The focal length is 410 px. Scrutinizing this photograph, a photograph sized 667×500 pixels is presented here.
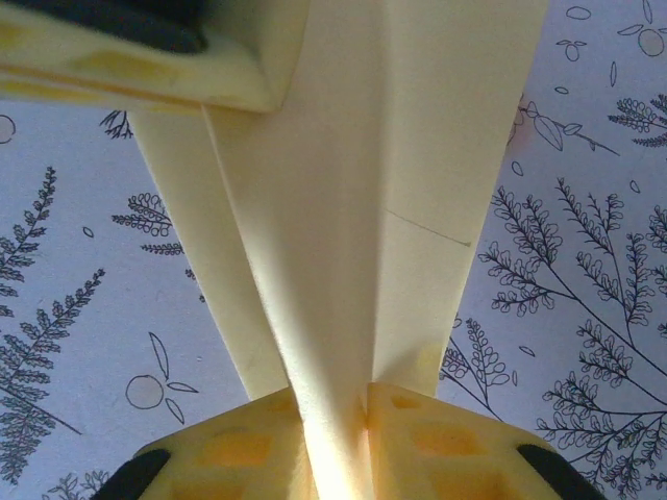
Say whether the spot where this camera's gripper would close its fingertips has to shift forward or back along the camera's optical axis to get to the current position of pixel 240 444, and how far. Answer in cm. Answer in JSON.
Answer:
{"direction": "back", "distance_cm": 2.2}

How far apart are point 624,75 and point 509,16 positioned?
0.136ft

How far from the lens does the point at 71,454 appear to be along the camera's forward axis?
91mm

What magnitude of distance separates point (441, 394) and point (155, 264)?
0.079 meters

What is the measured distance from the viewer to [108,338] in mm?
96

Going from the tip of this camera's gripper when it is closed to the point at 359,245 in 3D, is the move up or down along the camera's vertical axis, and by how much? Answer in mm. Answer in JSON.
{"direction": "up", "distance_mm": 37}

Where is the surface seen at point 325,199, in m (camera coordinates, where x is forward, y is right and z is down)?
(0.101, -0.003, -0.012)

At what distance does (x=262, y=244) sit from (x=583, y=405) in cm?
9.6

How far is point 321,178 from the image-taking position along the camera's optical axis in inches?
3.99

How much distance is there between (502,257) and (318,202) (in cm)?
5.3

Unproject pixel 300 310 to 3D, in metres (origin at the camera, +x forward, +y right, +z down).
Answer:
(0.097, -0.009, 0.015)

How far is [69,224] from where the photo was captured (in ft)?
0.321

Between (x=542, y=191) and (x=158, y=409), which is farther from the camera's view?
(x=542, y=191)

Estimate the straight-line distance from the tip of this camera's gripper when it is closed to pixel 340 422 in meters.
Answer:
0.004

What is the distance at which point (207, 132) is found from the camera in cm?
10.4

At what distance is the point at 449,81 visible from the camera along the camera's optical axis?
11.4 cm

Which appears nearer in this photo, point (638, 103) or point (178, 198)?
point (178, 198)

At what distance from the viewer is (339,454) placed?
90 millimetres

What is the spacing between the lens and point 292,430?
0.069m

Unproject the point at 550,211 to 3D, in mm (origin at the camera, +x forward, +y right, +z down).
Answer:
(115, 61, -11)

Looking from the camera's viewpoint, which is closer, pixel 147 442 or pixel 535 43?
pixel 147 442

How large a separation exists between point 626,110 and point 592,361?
0.077 m

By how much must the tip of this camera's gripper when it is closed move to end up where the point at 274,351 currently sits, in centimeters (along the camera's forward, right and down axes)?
(0.5, -1.6, -1.1)

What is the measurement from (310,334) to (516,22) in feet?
0.360

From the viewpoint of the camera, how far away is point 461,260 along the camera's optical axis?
0.109 meters
